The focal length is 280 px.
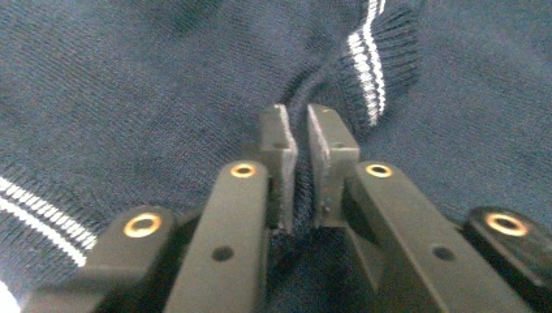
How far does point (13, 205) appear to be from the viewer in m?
0.095

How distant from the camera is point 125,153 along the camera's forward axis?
0.106 meters

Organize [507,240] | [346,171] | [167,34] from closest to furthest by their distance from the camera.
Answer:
[507,240]
[346,171]
[167,34]

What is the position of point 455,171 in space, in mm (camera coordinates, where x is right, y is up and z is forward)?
(87, -8, 136)

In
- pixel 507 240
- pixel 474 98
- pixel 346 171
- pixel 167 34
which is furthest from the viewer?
pixel 474 98

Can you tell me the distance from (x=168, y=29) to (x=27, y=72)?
0.055m

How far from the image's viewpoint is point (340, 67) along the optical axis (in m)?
0.121

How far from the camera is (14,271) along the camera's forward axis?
0.089m

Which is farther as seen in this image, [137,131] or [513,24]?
[513,24]

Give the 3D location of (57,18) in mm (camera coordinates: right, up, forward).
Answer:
(-84, 53, 109)

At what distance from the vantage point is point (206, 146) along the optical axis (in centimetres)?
11.1

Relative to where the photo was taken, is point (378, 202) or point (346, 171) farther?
point (346, 171)

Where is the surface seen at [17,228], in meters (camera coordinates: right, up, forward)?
(-0.085, -0.024, 0.093)

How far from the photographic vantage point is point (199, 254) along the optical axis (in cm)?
5.5

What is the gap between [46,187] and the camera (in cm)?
9.9

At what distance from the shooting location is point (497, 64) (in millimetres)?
152

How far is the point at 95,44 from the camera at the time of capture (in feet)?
0.360

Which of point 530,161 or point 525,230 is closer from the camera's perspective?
point 525,230

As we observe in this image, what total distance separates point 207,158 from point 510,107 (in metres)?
0.156

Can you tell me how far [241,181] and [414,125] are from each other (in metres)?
0.105

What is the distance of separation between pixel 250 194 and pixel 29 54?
10.5cm

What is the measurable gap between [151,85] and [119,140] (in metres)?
0.025

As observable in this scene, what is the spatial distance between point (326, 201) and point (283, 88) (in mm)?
56
